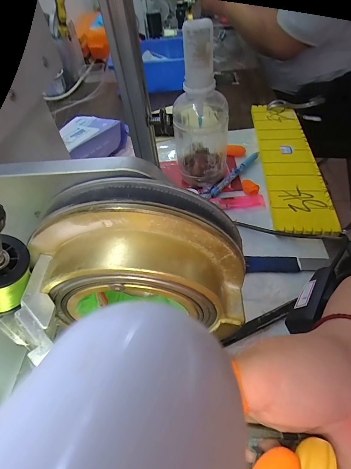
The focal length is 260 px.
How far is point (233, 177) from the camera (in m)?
0.42
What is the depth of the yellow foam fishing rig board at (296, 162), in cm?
43.8
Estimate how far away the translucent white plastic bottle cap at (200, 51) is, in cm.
30.7
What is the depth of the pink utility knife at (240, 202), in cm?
38.6
